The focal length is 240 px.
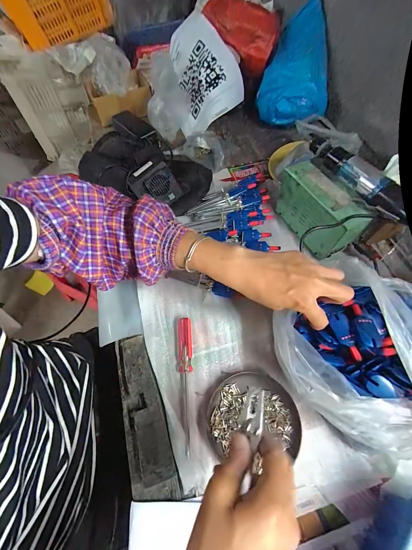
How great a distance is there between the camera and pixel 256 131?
64.4 centimetres

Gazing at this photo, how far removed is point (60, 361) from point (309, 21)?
0.892 metres

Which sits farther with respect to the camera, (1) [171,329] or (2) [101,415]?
(2) [101,415]

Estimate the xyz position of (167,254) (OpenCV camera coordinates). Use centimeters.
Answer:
(-4.9, -2.5, 29.1)

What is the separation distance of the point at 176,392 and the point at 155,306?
134 mm

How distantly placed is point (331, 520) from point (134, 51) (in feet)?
5.553

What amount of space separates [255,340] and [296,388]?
0.322 ft

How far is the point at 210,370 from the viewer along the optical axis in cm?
35.1

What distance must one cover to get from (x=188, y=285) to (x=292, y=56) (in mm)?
610

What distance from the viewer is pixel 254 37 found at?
1.802ft

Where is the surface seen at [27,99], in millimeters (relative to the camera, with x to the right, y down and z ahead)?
(-687, -673, 890)

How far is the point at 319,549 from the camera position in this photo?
0.259 meters

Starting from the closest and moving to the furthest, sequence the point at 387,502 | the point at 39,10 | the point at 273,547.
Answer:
the point at 273,547 → the point at 387,502 → the point at 39,10

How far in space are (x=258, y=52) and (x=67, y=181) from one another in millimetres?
616

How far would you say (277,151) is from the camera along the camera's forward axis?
565mm

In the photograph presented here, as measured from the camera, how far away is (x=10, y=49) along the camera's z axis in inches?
33.32

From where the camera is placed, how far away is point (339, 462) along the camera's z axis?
0.972ft

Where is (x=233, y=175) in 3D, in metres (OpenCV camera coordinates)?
(0.066, -0.240, 0.574)

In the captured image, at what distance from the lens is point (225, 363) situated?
355mm

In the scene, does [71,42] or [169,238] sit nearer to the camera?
[169,238]

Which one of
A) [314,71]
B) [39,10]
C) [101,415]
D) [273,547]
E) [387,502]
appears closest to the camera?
[273,547]

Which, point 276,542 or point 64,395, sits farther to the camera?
point 64,395

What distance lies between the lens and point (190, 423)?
31.4 centimetres
